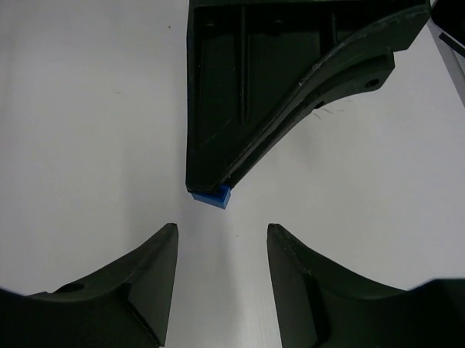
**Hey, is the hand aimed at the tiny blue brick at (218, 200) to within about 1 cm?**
No.

